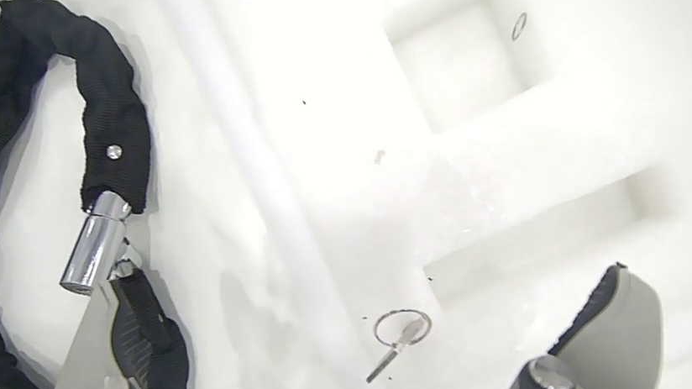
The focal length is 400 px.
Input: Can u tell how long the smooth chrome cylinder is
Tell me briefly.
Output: Best guess, 0.05 m.
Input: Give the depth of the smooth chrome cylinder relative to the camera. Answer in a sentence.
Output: The camera is 0.18 m from the smooth chrome cylinder.
